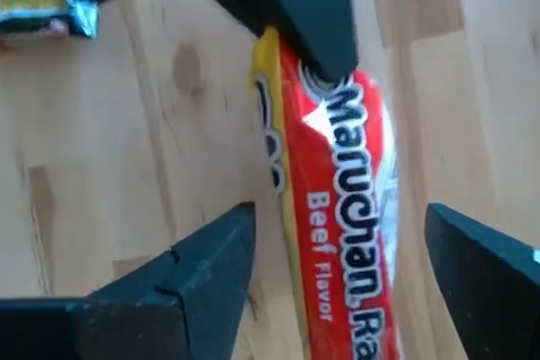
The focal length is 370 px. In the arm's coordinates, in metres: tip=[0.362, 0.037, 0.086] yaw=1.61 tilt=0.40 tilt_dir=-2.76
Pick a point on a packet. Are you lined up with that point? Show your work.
Packet: pixel (327, 123)
Spot straight below the gripper: (342, 219)
Gap right in the picture ~ -0.002 m
Gap up in the picture ~ 0.026 m
Picture right, in the arm's axes = (cos(yaw), sin(yaw)) = (cos(1.61), sin(1.61)) = (-0.039, 0.999)
Picture up, in the arm's axes = (-sin(yaw), cos(yaw)) = (-0.999, -0.039)
Move = gap right * picture right + gap up * picture up = -0.002 * (-0.039, 0.999) + 0.026 * (-0.999, -0.039) = (-0.026, -0.003) m
Target = tip + move = (0.362, 0.037) + (-0.026, -0.003) = (0.336, 0.034) m
Length of the move = sqrt((-0.026)**2 + (-0.003)**2) = 0.026 m
Lined up (within 0.02 m)? 0.026 >= 0.02, so no
